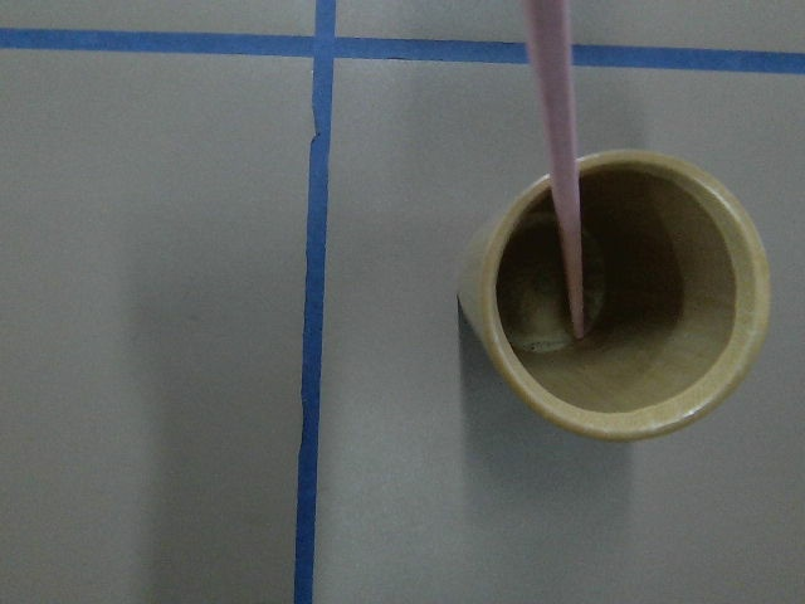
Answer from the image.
(1) How far away from the viewer does the tan cup sit? Reply in plain English.
Solution: The tan cup sits 20.4 centimeters from the camera.
(2) How broad is the tan cup? Reply in plain English.
Solution: A gripper closing on the tan cup needs an opening of about 8.2 centimeters.
